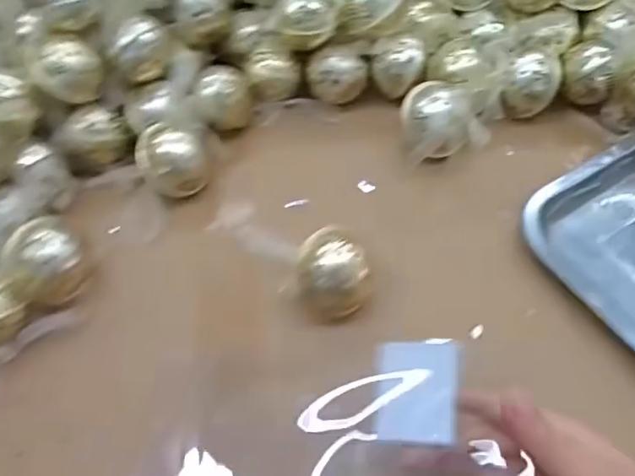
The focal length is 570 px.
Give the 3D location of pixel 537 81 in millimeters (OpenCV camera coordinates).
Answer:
(182, -130, 472)

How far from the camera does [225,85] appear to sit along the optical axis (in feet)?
1.593

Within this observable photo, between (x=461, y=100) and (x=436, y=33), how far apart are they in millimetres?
110

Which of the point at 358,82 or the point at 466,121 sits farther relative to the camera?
the point at 358,82

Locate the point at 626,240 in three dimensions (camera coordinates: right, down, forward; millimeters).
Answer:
(232, 2, 427)

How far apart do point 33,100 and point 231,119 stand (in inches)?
6.29

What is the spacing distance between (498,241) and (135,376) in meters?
0.291

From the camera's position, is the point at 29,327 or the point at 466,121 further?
the point at 466,121

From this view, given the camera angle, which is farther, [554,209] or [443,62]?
[443,62]

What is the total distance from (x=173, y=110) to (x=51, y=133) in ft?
0.336

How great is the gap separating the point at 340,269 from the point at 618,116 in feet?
0.936

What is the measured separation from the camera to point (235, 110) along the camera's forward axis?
0.494 m

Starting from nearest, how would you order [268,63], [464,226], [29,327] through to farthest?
[29,327] → [464,226] → [268,63]

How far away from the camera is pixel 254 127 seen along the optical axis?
20.34 inches

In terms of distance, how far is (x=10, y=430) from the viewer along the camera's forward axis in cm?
39.2

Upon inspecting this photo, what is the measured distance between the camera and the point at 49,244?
398 mm

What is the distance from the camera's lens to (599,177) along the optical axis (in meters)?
0.447

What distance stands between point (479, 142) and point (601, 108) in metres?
0.126

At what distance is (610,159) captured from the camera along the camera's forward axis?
450 millimetres

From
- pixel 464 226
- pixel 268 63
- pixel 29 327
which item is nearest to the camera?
pixel 29 327

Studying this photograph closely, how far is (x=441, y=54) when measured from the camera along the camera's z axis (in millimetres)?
497

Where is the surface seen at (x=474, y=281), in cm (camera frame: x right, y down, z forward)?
(11.7, 3.2, 42.1)

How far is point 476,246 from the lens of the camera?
1.429 ft
